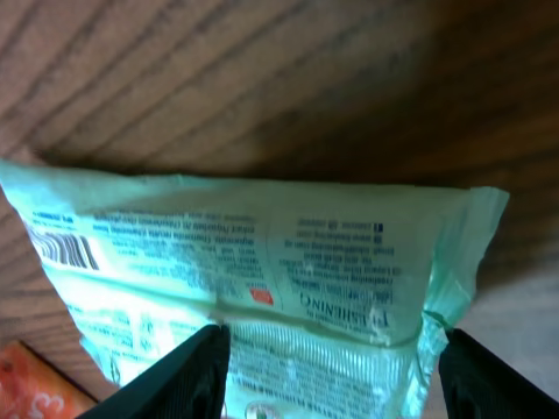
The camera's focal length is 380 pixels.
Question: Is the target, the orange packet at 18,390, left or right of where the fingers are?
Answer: left

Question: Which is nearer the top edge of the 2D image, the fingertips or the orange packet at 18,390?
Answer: the fingertips

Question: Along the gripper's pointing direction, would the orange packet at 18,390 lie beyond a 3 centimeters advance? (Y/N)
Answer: Y

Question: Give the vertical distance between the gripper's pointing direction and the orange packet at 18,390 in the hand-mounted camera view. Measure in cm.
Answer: 7.6 centimeters down

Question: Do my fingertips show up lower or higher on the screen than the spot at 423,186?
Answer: lower

